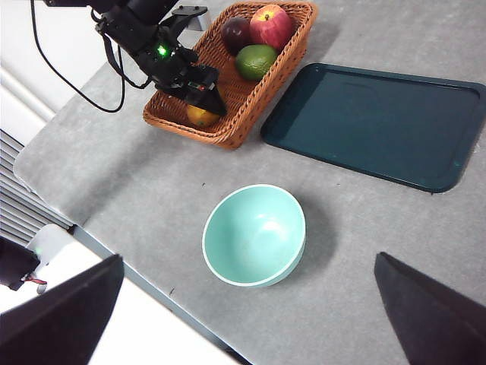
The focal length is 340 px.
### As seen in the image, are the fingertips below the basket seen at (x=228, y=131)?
yes

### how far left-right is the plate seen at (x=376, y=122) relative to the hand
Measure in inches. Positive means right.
6.6

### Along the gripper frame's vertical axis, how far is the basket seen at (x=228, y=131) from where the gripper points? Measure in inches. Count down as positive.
1.3

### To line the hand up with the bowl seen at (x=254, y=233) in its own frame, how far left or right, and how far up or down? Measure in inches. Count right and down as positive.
0.2, 5.8

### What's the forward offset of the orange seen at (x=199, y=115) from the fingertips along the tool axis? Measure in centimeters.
43.1

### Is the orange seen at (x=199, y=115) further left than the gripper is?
yes

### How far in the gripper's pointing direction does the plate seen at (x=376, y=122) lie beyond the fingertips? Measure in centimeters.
34.6

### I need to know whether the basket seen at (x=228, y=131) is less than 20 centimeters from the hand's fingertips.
no

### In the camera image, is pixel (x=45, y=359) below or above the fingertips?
below

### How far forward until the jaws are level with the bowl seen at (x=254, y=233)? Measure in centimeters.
27.6

